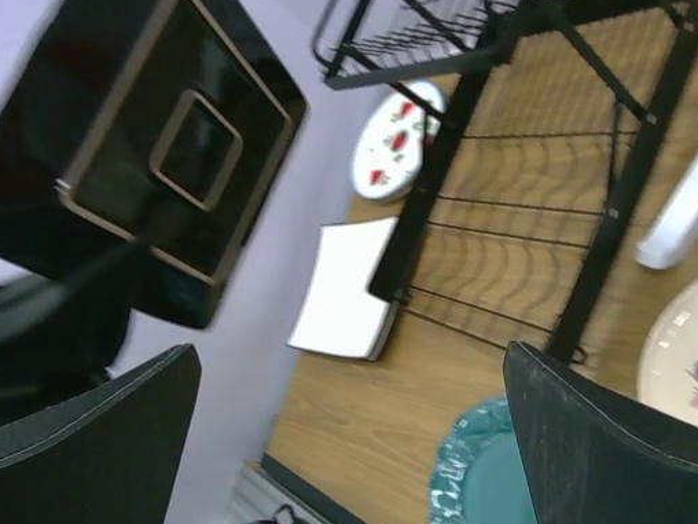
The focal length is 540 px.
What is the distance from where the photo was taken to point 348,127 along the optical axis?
1009 mm

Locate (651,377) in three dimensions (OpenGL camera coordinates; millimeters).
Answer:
(245, -93, -419)

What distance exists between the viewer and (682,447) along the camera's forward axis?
7.1 cm

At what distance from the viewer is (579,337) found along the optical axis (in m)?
0.488

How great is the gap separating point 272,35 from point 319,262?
0.388 m

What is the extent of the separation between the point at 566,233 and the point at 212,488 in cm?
68.9

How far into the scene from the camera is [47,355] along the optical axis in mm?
299

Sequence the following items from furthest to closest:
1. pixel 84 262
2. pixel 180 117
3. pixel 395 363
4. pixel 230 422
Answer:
pixel 230 422
pixel 395 363
pixel 180 117
pixel 84 262

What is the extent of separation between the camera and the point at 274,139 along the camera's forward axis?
405 millimetres

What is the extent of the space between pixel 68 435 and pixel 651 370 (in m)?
0.447

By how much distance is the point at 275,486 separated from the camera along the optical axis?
82.3 centimetres

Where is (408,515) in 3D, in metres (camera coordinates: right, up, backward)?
(0.069, -0.290, -0.604)

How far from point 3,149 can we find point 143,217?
0.082 m

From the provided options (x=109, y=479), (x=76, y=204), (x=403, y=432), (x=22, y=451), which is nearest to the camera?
(x=22, y=451)

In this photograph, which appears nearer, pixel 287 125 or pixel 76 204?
pixel 76 204

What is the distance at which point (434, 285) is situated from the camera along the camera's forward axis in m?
0.683

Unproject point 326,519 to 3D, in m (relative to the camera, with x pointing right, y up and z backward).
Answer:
(-0.030, -0.344, -0.708)

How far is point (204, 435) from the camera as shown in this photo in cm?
86.9

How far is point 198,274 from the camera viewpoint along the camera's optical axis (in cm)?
37.3

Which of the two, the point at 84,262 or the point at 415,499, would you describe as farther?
the point at 415,499

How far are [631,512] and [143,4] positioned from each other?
1.036 feet

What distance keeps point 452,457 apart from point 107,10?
0.496 meters

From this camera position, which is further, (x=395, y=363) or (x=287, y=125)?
(x=395, y=363)
